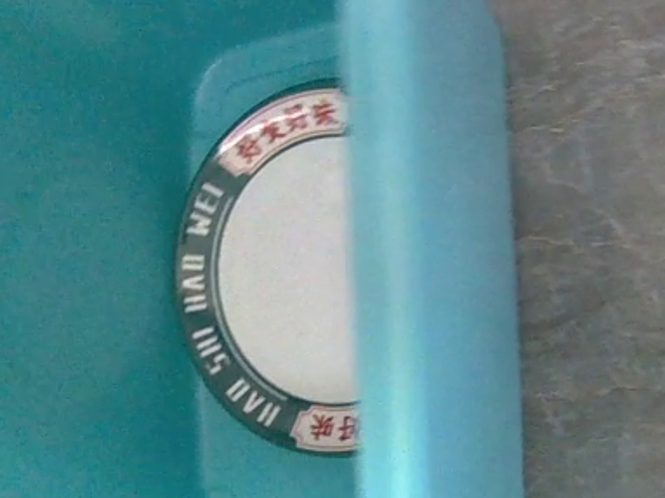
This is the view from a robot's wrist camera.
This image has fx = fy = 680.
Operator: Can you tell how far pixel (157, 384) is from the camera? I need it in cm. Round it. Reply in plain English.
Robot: In this image, the depth of pixel (157, 384) is roughly 36 cm.
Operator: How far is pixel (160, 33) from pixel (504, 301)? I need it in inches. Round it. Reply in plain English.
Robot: Taking depth into account, pixel (160, 33) and pixel (504, 301) are 8 in apart.
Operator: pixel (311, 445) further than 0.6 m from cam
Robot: No.
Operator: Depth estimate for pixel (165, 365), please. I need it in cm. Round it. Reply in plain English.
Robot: Relative to the camera, pixel (165, 365) sits at a depth of 37 cm.
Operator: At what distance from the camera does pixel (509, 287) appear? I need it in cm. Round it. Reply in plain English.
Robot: The z-distance from the camera to pixel (509, 287) is 27 cm.
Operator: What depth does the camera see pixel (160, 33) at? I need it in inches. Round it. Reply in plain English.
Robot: The range from the camera to pixel (160, 33) is 14 in.
